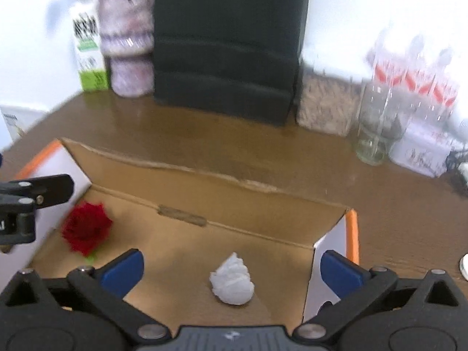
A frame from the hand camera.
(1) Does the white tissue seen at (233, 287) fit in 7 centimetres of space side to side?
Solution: Yes.
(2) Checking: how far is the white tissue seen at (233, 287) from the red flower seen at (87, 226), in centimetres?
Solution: 15.6 centimetres.
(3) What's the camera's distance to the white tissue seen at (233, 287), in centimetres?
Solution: 22.1 centimetres.
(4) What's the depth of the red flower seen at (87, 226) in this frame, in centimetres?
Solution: 24.4 centimetres.
